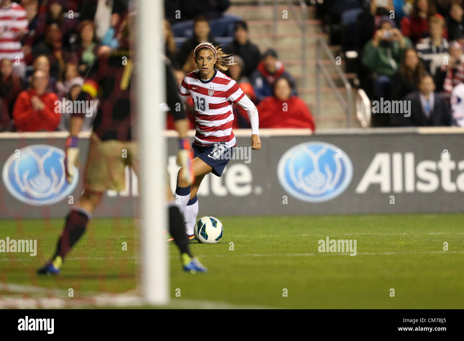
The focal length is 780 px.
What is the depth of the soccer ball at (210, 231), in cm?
783.2
